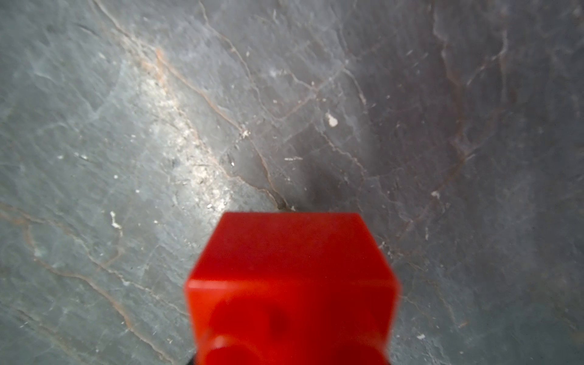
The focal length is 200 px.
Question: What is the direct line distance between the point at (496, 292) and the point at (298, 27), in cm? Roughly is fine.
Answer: It comes to 16 centimeters.

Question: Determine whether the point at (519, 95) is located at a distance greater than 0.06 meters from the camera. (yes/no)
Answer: Yes

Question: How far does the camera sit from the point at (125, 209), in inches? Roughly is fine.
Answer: Somewhere near 4 inches.

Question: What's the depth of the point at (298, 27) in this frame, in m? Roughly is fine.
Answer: Looks like 0.07 meters.

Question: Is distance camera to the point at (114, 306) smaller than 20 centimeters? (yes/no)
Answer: Yes

